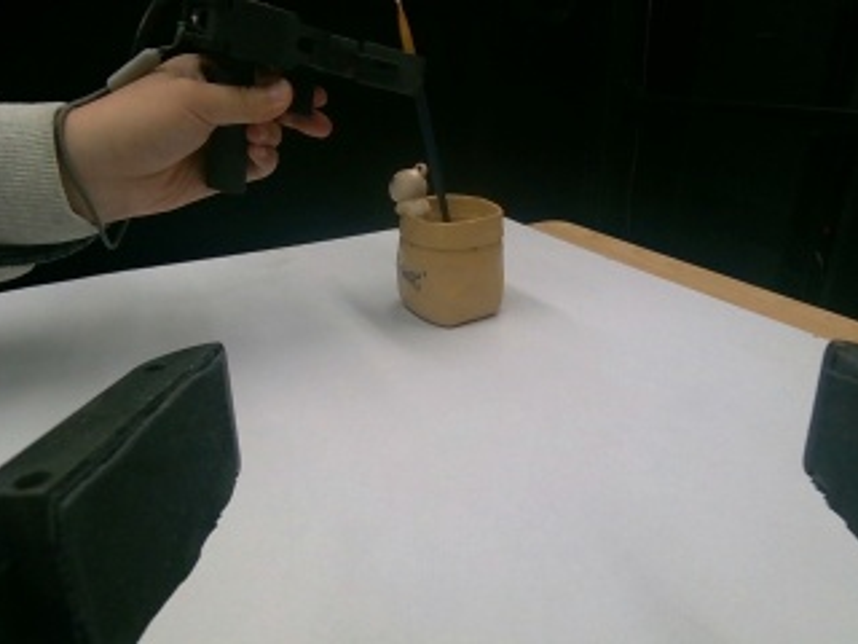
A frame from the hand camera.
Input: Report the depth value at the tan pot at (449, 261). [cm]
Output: I'd estimate 39.3 cm.
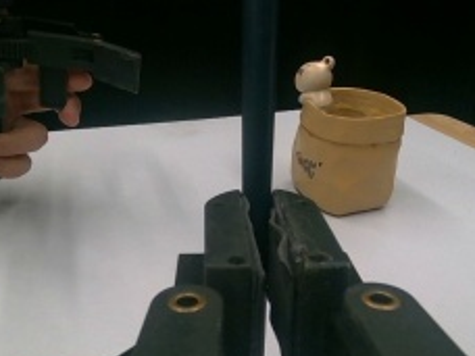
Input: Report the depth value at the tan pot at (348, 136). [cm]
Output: I'd estimate 30.6 cm.
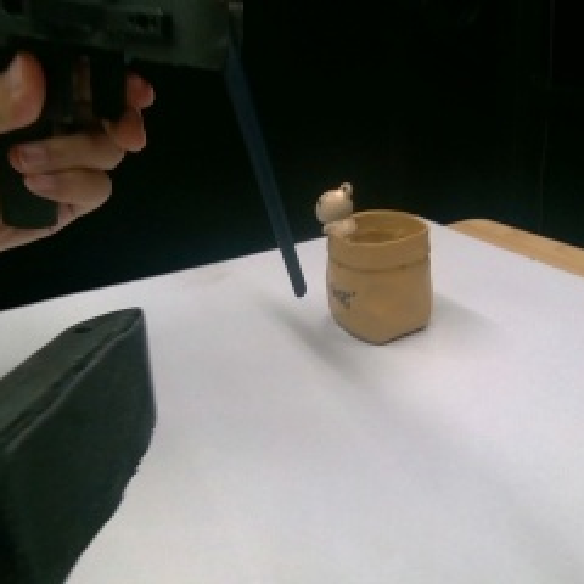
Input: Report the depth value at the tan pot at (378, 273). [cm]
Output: I'd estimate 35.8 cm.
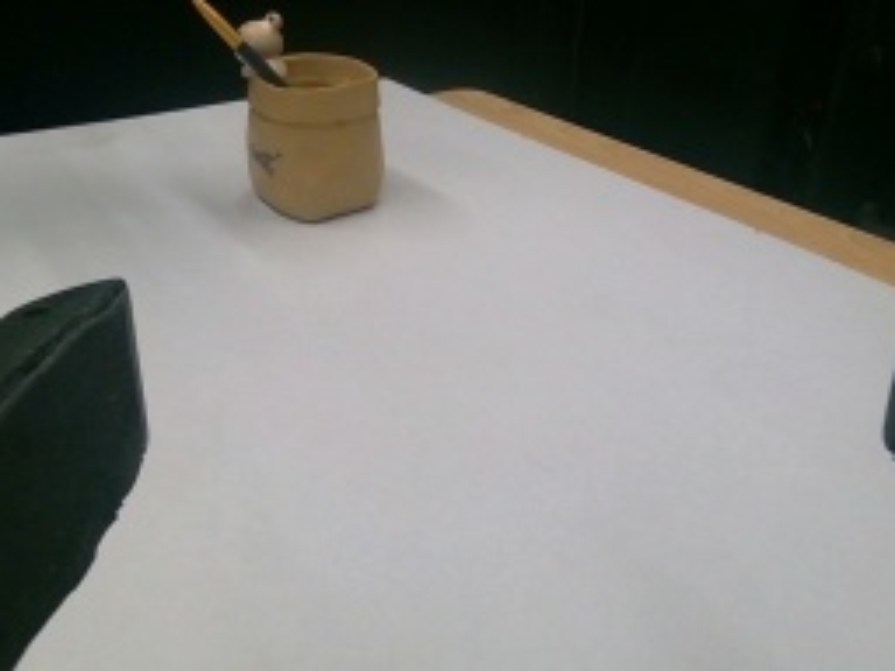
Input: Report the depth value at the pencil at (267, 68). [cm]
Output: I'd estimate 41.7 cm.
